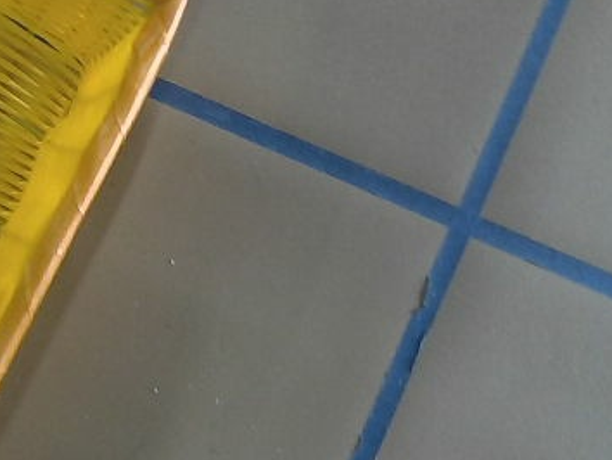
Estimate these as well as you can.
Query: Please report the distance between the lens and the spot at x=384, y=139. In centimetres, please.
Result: 36.7 cm.
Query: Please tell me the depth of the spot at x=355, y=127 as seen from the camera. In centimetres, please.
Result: Depth: 36.6 cm.
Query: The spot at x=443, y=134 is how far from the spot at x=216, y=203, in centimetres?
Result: 10.7 cm or so.
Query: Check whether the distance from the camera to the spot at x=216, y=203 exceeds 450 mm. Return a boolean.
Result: false
